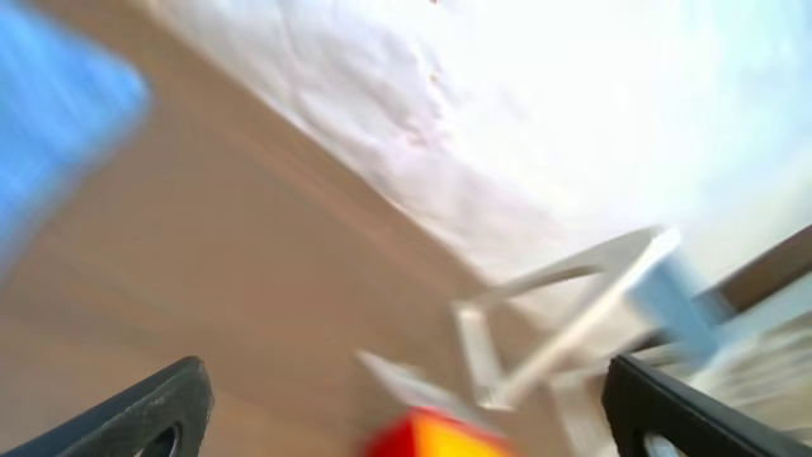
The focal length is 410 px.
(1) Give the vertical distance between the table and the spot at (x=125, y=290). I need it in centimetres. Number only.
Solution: 0.0
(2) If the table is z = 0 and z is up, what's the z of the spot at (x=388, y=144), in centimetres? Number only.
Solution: 6.8
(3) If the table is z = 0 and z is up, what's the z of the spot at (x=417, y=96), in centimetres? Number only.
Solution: 14.8
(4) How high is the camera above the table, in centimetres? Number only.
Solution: 23.3
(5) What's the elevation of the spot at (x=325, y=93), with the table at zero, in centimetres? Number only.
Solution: 6.1
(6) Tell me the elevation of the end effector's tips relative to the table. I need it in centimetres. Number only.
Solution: 17.7
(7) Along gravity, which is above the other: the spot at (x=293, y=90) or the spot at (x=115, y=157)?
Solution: spot at (x=293, y=90)
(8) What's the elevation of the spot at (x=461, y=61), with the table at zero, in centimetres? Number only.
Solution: 22.5
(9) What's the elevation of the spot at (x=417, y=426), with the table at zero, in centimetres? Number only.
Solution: 5.8
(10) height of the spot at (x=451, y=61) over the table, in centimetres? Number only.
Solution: 21.5
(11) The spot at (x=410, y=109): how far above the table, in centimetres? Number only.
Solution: 12.9
